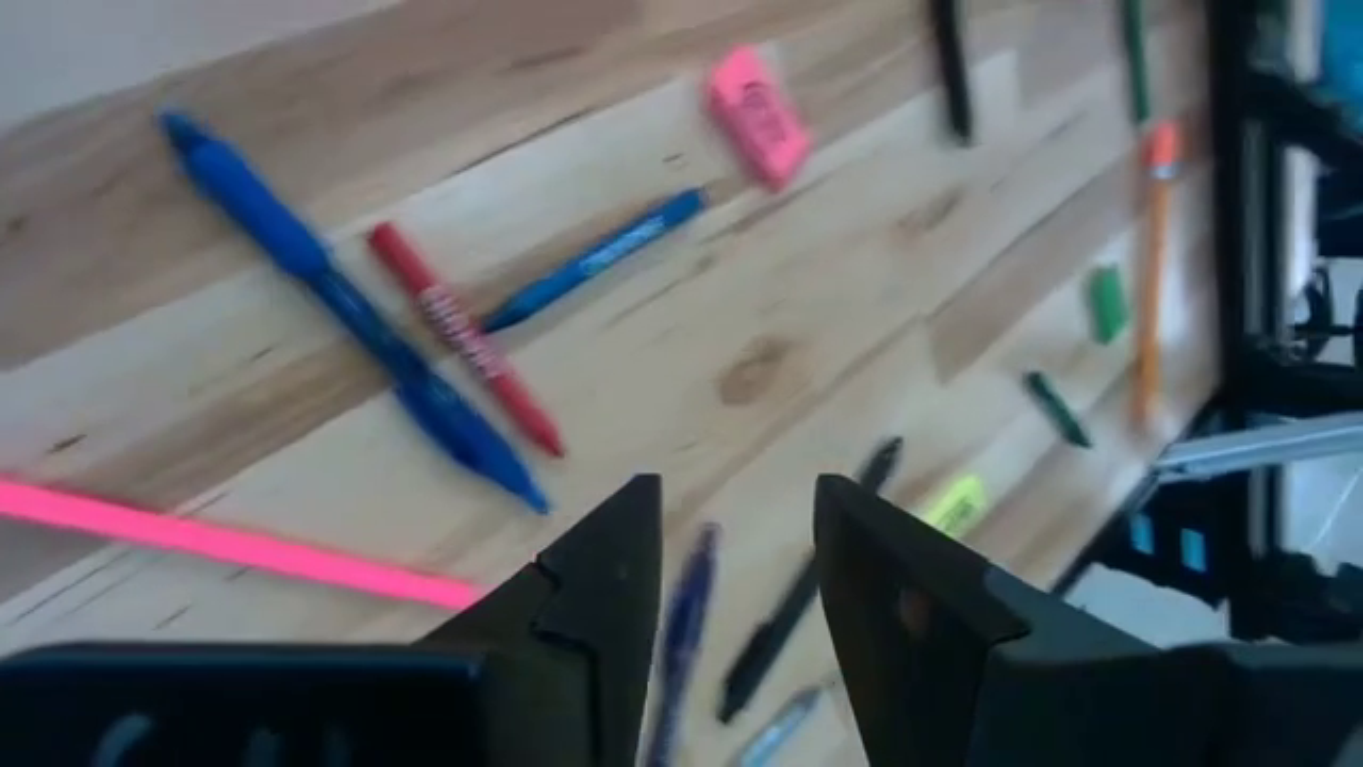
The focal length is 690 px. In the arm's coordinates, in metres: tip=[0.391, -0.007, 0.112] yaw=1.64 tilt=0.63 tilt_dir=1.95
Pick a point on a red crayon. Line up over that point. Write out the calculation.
Red crayon: at (448, 316)
Spot straight below the gripper: (486, 397)
Offset right in the image ≈ -0.011 m
Offset up in the image ≈ 0.025 m
Image right, in the arm's axes = (cos(yaw), sin(yaw)) = (cos(1.64), sin(1.64)) = (-0.069, 0.998)
Image up, in the arm's axes = (-sin(yaw), cos(yaw)) = (-0.998, -0.069)
Move = offset right * image right + offset up * image up = -0.011 * (-0.069, 0.998) + 0.025 * (-0.998, -0.069) = (-0.024, -0.013) m
Goal = tip + move = (0.391, -0.007) + (-0.024, -0.013) = (0.367, -0.020) m
Distance to move = sqrt((-0.024)^2 + (-0.013)^2) = 0.027 m
Lined up to begin with (within 0.02 m)? 0.027 >= 0.02, so no
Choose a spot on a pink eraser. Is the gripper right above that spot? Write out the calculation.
Pink eraser: at (754, 113)
Spot straight below the gripper: (486, 397)
Offset right in the image ≈ 0.101 m
Offset up in the image ≈ 0.093 m
Image right, in the arm's axes = (cos(yaw), sin(yaw)) = (cos(1.64), sin(1.64)) = (-0.069, 0.998)
Image up, in the arm's axes = (-sin(yaw), cos(yaw)) = (-0.998, -0.069)
Move = offset right * image right + offset up * image up = 0.101 * (-0.069, 0.998) + 0.093 * (-0.998, -0.069) = (-0.100, 0.094) m
Goal = tip + move = (0.391, -0.007) + (-0.100, 0.094) = (0.291, 0.087) m
Distance to move = sqrt((-0.100)^2 + 0.094^2) = 0.137 m
Lined up (within 0.02 m)? 0.137 >= 0.02, so no
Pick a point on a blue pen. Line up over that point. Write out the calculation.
Blue pen: at (220, 171)
Spot straight below the gripper: (486, 397)
Offset right in the image ≈ -0.063 m
Offset up in the image ≈ 0.062 m
Image right, in the arm's axes = (cos(yaw), sin(yaw)) = (cos(1.64), sin(1.64)) = (-0.069, 0.998)
Image up, in the arm's axes = (-sin(yaw), cos(yaw)) = (-0.998, -0.069)
Move = offset right * image right + offset up * image up = -0.063 * (-0.069, 0.998) + 0.062 * (-0.998, -0.069) = (-0.058, -0.067) m
Goal = tip + move = (0.391, -0.007) + (-0.058, -0.067) = (0.333, -0.074) m
Distance to move = sqrt((-0.058)^2 + (-0.067)^2) = 0.089 m
Lined up to begin with (within 0.02 m)? 0.089 >= 0.02, so no
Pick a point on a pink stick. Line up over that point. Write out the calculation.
Pink stick: at (267, 557)
Spot straight below the gripper: (486, 397)
Offset right in the image ≈ -0.063 m
Offset up in the image ≈ -0.038 m
Image right, in the arm's axes = (cos(yaw), sin(yaw)) = (cos(1.64), sin(1.64)) = (-0.069, 0.998)
Image up, in the arm's axes = (-sin(yaw), cos(yaw)) = (-0.998, -0.069)
Move = offset right * image right + offset up * image up = -0.063 * (-0.069, 0.998) + (-0.038) * (-0.998, -0.069) = (0.042, -0.060) m
Goal = tip + move = (0.391, -0.007) + (0.042, -0.060) = (0.433, -0.067) m
Distance to move = sqrt(0.042^2 + (-0.060)^2) = 0.073 m
Lined up to begin with (within 0.02 m)? 0.073 >= 0.02, so no
